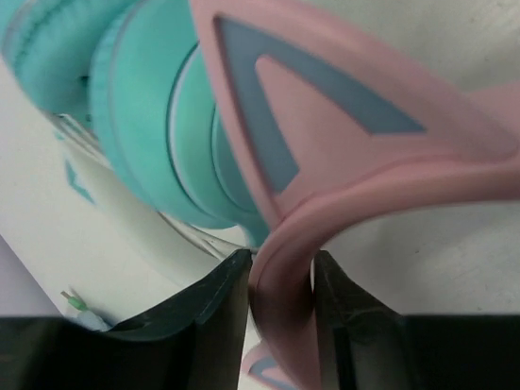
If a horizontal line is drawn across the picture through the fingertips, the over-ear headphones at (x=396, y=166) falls above it.
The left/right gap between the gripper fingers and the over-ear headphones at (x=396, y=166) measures 0.027 meters to the right.
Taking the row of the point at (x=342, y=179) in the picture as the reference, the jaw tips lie below it.
